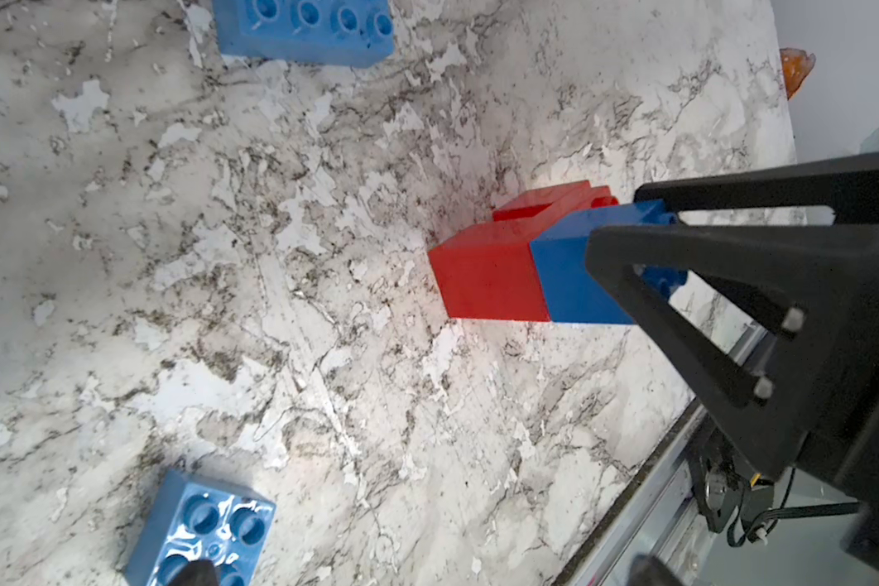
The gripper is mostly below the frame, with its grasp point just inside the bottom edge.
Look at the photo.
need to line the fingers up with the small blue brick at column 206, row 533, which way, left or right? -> left
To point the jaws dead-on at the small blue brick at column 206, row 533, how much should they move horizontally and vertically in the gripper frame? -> left by 2.4 in, then down by 2.0 in
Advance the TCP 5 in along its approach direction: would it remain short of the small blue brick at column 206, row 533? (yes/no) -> no
